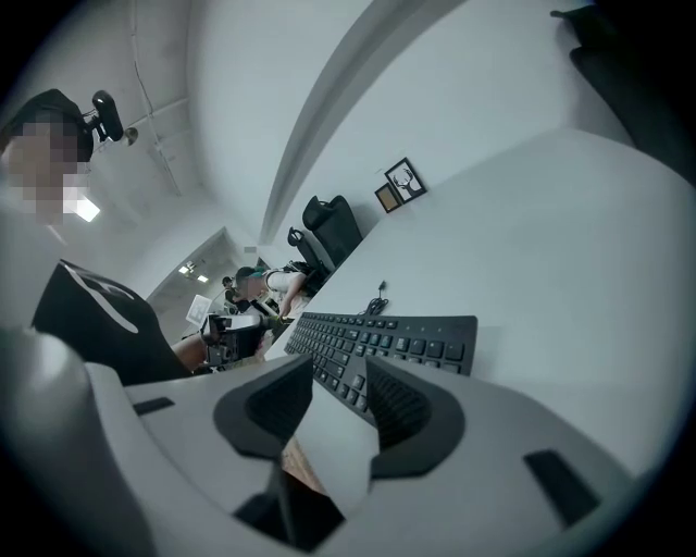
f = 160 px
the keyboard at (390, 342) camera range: 7.0in
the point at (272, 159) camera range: 38.7in
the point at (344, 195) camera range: 42.0in
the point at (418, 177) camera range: 27.9in
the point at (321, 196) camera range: 46.9in
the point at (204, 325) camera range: 10.7in
